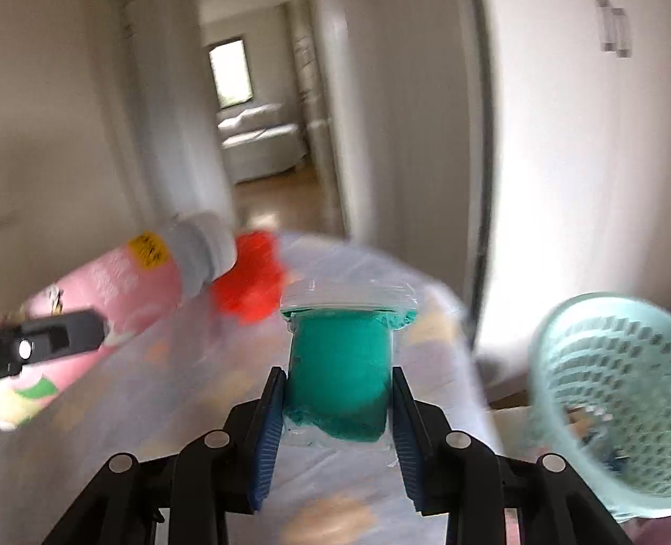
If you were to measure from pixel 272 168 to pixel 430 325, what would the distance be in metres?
3.67

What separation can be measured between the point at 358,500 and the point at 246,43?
536.6cm

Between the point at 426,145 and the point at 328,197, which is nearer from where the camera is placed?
the point at 426,145

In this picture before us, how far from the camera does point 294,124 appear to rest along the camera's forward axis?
3.79 meters

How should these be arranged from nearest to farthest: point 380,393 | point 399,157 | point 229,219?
point 380,393 < point 399,157 < point 229,219

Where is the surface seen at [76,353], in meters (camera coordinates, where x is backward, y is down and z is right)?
(-0.104, 0.032, -0.110)

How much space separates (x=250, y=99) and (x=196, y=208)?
306.2 cm

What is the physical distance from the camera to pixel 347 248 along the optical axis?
1.274 feet

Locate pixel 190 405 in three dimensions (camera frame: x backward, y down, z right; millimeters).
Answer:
(-234, 106, -120)

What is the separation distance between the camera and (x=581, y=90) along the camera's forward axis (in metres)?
0.41

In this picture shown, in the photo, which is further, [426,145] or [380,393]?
[426,145]

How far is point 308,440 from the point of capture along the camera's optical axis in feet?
0.33

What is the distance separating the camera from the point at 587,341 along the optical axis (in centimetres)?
30.4

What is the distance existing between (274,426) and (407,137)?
3.027ft

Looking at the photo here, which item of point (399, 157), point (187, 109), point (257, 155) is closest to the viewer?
point (399, 157)

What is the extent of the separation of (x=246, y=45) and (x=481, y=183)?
498.4 centimetres

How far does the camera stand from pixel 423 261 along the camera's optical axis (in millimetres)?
959

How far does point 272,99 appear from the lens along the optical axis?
14.445 feet

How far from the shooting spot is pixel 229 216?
7.638ft

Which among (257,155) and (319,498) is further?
(257,155)

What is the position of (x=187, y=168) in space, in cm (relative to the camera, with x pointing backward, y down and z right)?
(-207.8, -75.3, -104.4)

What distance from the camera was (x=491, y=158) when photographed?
47.7 cm

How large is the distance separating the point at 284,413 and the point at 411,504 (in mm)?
118
